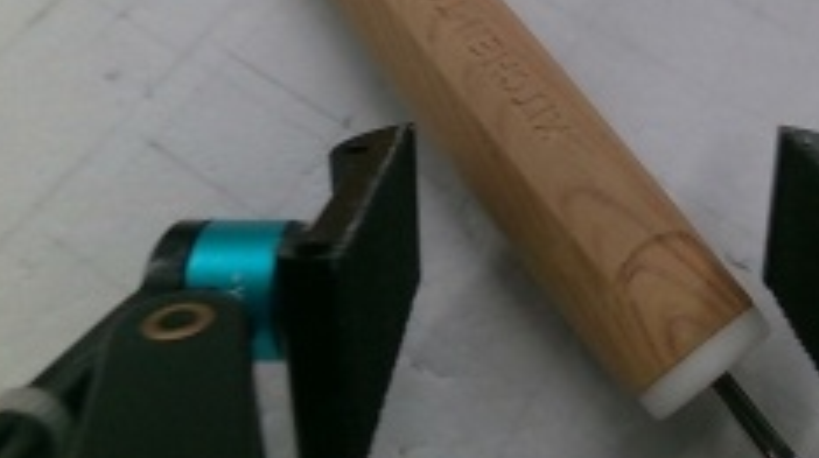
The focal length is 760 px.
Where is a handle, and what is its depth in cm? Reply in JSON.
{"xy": [652, 302], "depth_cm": 9.4}
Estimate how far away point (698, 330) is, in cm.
9.2
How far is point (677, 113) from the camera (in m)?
0.13
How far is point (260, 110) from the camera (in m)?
0.12
